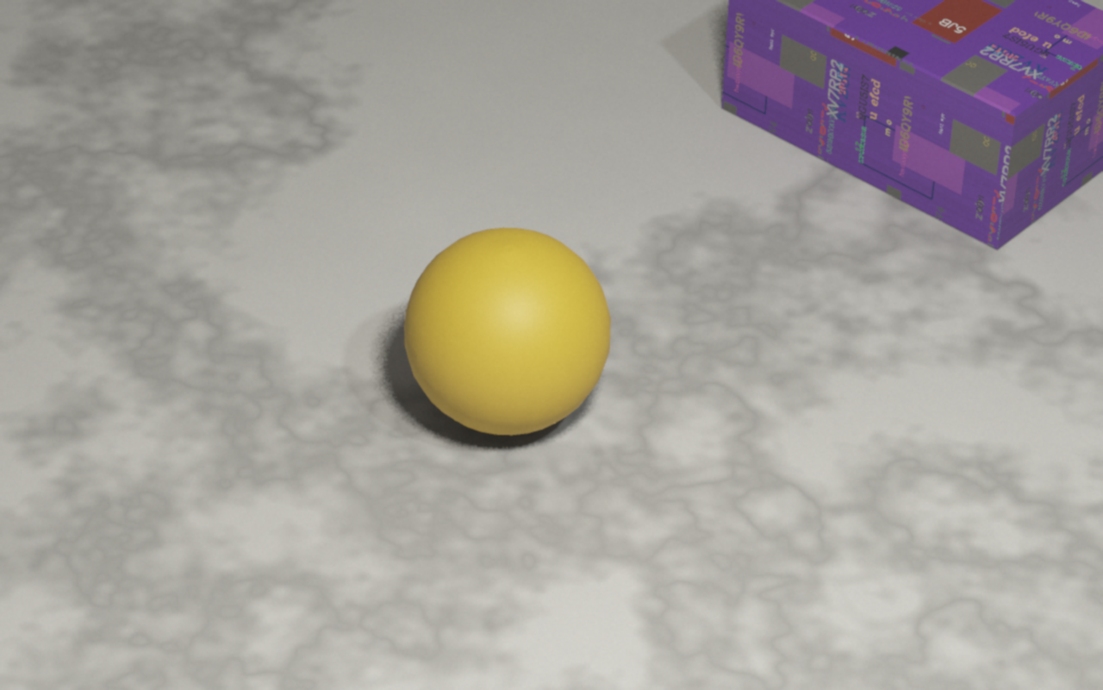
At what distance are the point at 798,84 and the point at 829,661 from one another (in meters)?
0.268

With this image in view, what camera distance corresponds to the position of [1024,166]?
1.158 meters

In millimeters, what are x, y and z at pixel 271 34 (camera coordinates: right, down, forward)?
(-106, -118, 1268)

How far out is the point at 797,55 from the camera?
1194 mm

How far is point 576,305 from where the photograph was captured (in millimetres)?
1054

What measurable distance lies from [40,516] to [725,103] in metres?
0.321

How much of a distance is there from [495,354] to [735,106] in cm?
22.2

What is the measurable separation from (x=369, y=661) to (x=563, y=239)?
0.219m

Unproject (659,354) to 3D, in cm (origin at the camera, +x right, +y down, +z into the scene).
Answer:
(3.6, 0.3, 112.3)

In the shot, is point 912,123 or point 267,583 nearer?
point 267,583

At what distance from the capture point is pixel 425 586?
3.388 feet

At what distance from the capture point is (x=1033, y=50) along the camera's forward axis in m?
1.166

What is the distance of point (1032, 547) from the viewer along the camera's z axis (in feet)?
3.455

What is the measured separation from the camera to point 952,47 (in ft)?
3.826

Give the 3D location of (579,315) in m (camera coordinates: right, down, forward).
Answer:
(0.009, -0.009, 1.054)

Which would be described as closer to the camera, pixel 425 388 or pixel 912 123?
pixel 425 388

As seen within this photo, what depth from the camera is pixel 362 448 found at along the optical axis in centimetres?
108.3

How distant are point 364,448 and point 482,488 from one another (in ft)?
0.141

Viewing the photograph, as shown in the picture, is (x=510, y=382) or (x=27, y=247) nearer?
(x=510, y=382)

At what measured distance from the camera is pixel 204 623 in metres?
1.018

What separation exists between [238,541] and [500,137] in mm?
233
